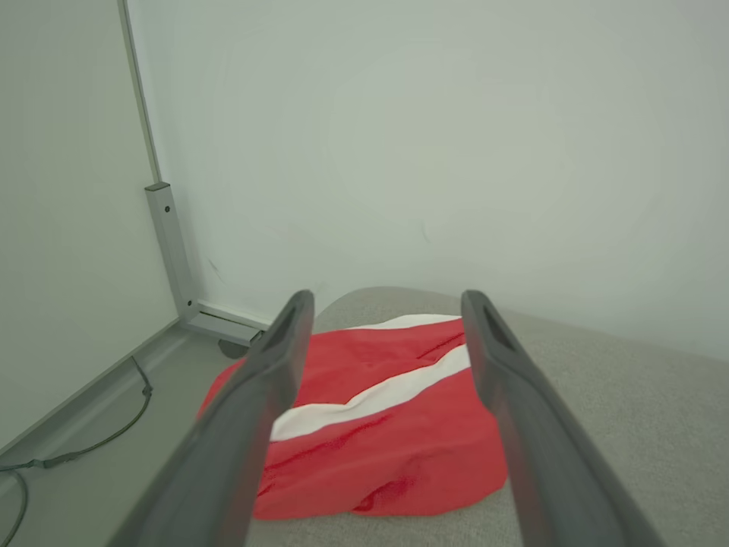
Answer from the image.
**does the folded red garment at 385,426 sit further than 10cm away from the lens
Answer in JSON.**
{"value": true}

**is the point at 81,20 more distant from the lens than the metal frame post at 172,243
Answer in JSON.**
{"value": false}

**how far the point at 184,159 from the folded red garment at 385,426
Answer in cm. Round it. Answer in JSON.**
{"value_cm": 64}

**What's the as-the-crow-flies distance from the metal frame post at 172,243 to the point at 47,94 in cm? Round it. Answer in JSON.**
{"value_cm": 30}

**Tell me if the point at 576,439 is farther away than the point at 47,94. Answer in JSON.**
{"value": false}

**I want to know how far the point at 624,414 is from the camera. Answer in cm. Round it. Answer in JSON.**
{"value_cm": 30}

**Would you say the point at 184,159 sits under 120cm away from the camera? Answer in JSON.**
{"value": true}

**Which one is more distant from the lens: the point at 545,54 or the point at 206,163? Answer in JSON.**
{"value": "point at 206,163"}

